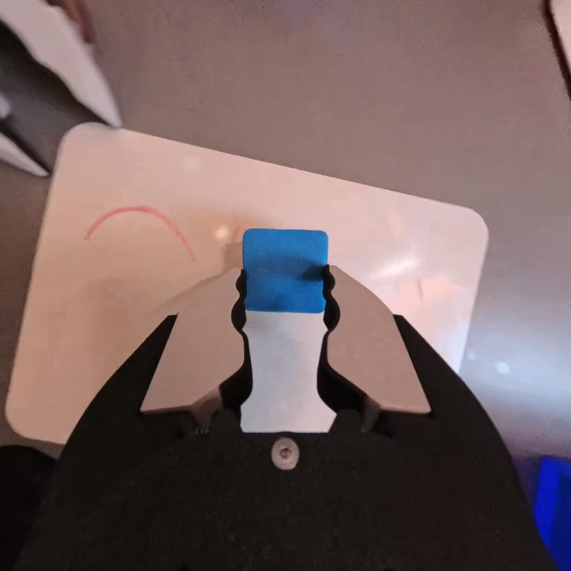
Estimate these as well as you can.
Question: From the camera, how far is point (x=280, y=81)? Report lengths in inches. Round it. Number only.
Answer: 7

Question: which one closer to camera, point (x=548, y=234) or point (x=128, y=409)?
Answer: point (x=128, y=409)

Question: distance camera point (x=465, y=35)
Report lengths in inches. Round it. Number only.
Answer: 7

Question: From where this photo was taken, how far away is point (x=131, y=211)? Report lengths in inches. Round it. Number only.
Answer: 7

